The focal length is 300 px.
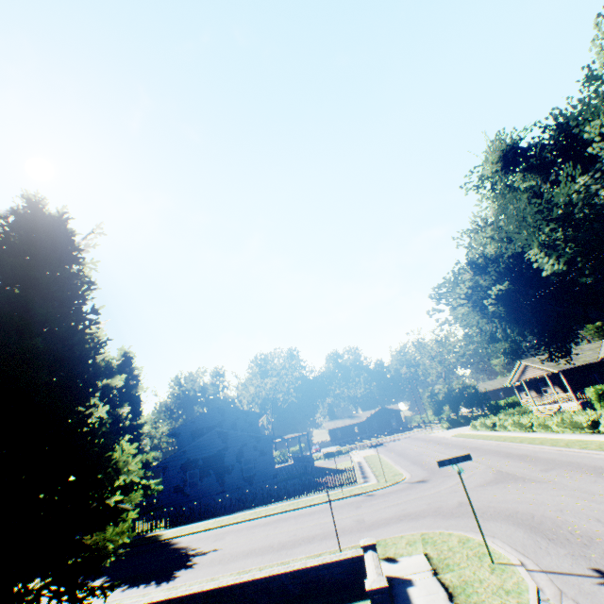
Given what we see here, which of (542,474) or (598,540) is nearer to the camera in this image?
(598,540)

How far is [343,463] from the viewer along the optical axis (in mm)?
37406

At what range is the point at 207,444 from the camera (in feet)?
95.9

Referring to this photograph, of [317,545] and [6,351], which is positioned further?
[317,545]

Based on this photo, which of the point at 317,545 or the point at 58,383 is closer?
the point at 58,383

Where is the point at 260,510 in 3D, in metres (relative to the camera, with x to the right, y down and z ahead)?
(-2.88, 14.61, 21.20)

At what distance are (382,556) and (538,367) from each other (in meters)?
36.6

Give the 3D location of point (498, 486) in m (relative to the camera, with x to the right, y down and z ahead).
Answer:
(9.17, 8.60, 14.07)

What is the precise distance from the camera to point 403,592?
293 inches

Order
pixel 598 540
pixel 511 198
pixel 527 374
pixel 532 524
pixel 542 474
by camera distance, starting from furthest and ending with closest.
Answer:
pixel 527 374, pixel 511 198, pixel 542 474, pixel 532 524, pixel 598 540

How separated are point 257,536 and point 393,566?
935cm

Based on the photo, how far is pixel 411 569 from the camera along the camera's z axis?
841cm

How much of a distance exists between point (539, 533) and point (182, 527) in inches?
887

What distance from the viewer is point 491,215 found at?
1136 inches

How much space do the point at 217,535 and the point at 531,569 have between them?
16.4 m

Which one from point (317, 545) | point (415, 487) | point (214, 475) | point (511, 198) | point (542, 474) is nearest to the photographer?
point (317, 545)

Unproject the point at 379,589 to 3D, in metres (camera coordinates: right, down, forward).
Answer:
(1.59, 5.88, 6.18)

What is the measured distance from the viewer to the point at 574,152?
2169 cm

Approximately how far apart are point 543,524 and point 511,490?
4.29m

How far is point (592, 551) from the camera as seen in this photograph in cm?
740

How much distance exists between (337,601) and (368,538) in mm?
1634

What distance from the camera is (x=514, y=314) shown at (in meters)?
22.0

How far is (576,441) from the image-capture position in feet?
62.1
